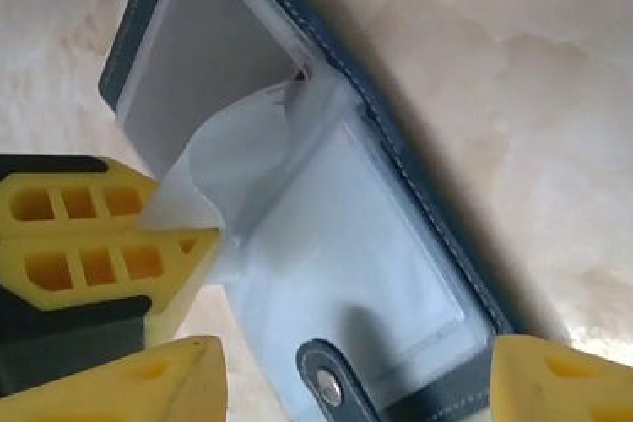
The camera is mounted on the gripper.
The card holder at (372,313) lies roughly eight centimetres from the fingertips.
